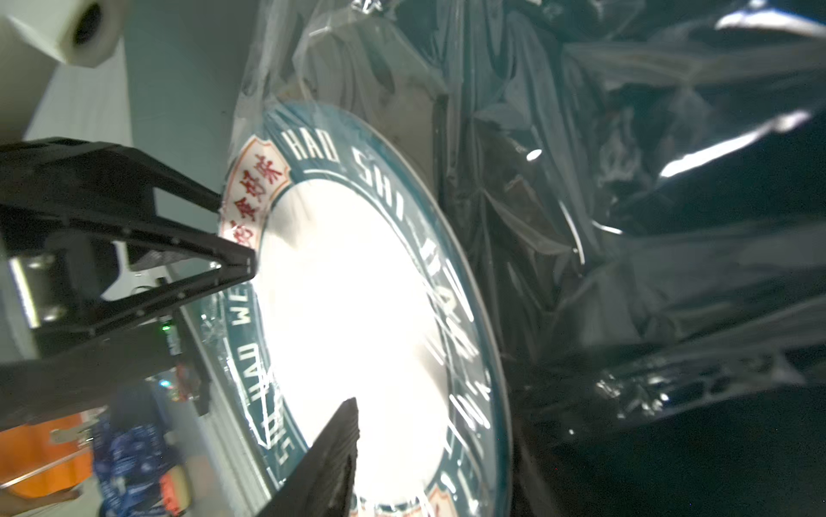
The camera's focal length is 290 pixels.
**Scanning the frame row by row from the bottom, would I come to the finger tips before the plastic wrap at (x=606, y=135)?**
Yes.

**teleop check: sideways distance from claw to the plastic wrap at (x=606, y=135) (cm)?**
It's 4.0 centimeters right.

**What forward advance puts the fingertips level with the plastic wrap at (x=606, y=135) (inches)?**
0.4 inches.

